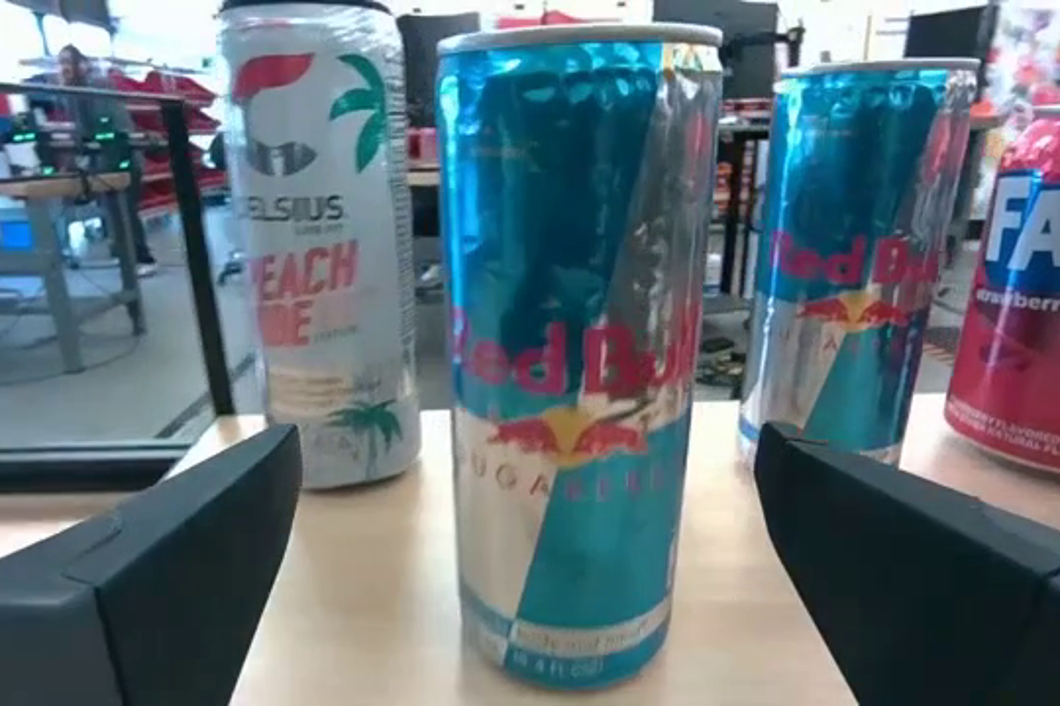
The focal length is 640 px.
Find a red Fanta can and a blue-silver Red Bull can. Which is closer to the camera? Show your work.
Red Fanta can: at (1033, 295), depth: about 20.6 cm
Blue-silver Red Bull can: at (572, 344), depth: about 11.2 cm
Comparison: 11.2 < 20.6
Closer: blue-silver Red Bull can
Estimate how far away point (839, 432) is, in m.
0.199
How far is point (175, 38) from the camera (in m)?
3.651
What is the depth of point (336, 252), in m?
0.191
